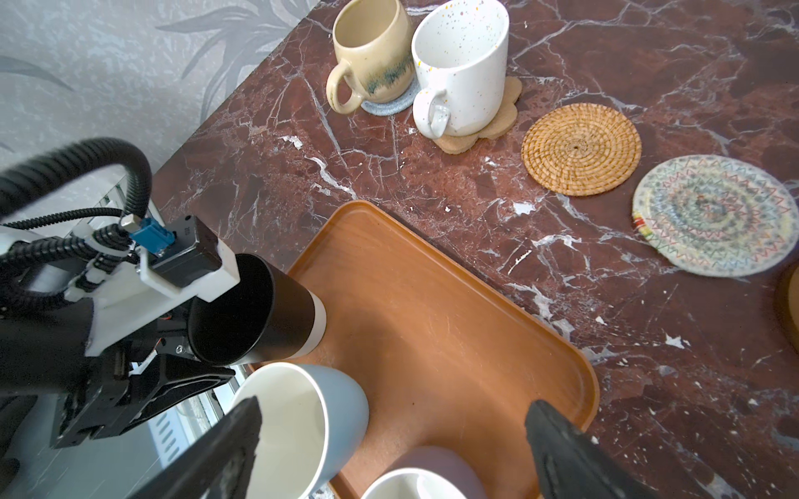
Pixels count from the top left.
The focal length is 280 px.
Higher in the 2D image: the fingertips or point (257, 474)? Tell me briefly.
In the 2D image, the fingertips appear higher than point (257, 474).

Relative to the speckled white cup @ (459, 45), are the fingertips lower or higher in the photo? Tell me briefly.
In the photo, the fingertips appear lower than the speckled white cup @ (459, 45).

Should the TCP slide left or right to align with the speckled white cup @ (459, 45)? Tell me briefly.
Right, I think.

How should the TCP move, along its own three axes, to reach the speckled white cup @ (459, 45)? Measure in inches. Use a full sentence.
It's 3.3 in to the right, 5.4 in up and 12.4 in forward.

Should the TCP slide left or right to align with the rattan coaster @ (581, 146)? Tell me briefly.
Right, I think.

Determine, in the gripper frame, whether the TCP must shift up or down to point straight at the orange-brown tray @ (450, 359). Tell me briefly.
The gripper should go down.

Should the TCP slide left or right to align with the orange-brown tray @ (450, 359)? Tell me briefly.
Right, I think.

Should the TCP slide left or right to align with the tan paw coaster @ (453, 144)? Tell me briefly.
Right, I think.

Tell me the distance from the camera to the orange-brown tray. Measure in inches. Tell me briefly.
Maybe 10.4 in.

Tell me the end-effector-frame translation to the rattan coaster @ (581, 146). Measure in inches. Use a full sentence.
It's 8.0 in to the right, 1.8 in up and 9.6 in forward in the gripper's frame.

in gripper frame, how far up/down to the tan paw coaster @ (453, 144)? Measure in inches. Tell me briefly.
It's 1.7 in up in the gripper's frame.

